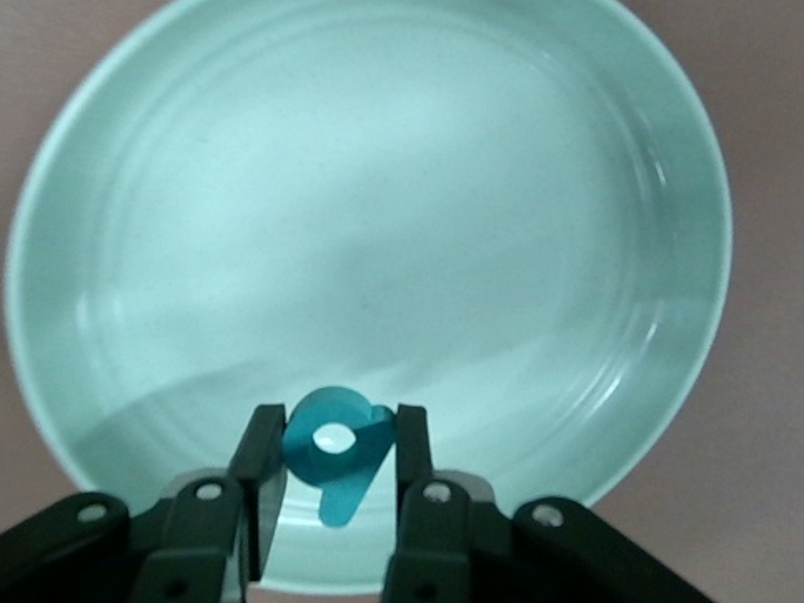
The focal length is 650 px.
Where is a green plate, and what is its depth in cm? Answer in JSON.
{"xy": [398, 167], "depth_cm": 18.6}
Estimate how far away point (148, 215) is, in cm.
17.6
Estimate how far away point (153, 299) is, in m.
0.184
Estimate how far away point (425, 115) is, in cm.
18.2
